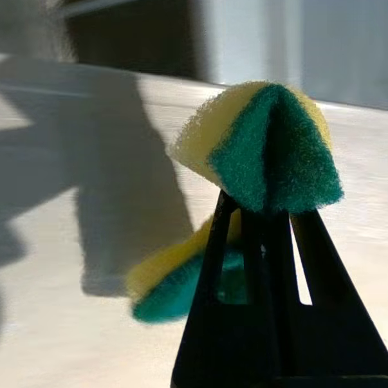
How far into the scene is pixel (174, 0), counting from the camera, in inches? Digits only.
18.5
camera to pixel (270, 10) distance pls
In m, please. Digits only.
0.590
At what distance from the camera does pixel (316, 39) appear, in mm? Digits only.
578
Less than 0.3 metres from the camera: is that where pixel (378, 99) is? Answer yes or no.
No.
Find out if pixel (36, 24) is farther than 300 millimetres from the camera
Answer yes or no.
Yes.
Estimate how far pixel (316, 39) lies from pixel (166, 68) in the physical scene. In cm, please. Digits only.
22.6
